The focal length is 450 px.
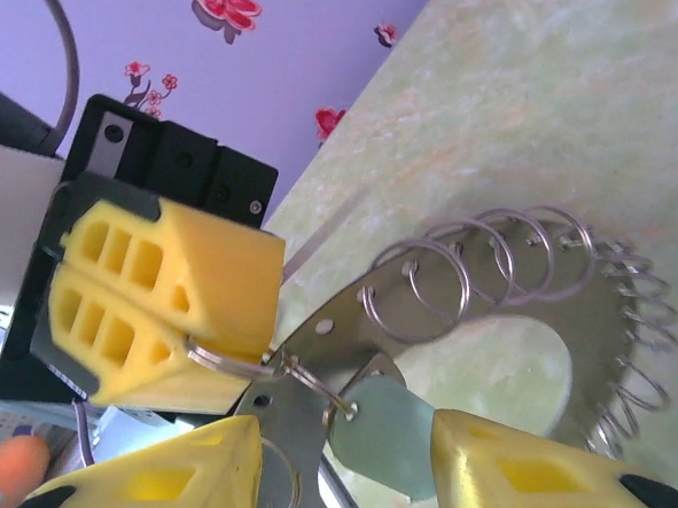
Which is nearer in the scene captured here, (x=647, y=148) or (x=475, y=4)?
(x=647, y=148)

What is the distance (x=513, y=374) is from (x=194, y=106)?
1.882 ft

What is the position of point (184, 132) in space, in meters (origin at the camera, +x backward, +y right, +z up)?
(-0.154, -0.053, 0.042)

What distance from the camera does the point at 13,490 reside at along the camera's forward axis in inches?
28.19

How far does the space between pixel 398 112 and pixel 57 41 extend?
430 millimetres

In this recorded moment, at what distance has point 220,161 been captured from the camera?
0.159 metres

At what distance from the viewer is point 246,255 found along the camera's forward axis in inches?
4.12

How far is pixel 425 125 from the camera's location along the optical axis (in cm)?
50.3

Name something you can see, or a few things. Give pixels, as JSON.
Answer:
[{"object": "keyring", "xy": [321, 388]}]

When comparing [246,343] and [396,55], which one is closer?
[246,343]

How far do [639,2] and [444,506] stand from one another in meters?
0.452

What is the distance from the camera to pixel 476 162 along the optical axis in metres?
0.411

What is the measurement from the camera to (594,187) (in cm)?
31.2

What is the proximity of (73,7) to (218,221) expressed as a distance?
623 millimetres

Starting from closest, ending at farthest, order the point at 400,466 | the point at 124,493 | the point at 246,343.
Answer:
1. the point at 124,493
2. the point at 246,343
3. the point at 400,466

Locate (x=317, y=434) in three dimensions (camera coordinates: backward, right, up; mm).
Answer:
(-114, -6, -46)

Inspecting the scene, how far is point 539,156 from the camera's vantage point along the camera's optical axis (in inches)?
14.24

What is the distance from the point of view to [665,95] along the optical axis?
12.25 inches
